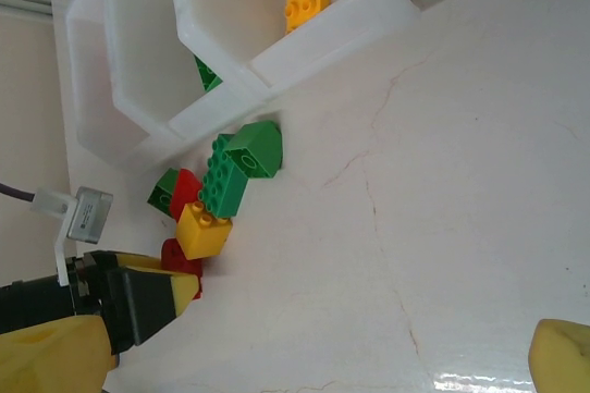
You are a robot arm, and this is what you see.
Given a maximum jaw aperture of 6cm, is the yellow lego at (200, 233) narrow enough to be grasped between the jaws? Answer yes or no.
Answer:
Yes.
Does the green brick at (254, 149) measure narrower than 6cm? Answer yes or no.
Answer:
Yes.
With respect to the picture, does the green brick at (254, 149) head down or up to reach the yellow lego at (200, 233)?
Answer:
Down.
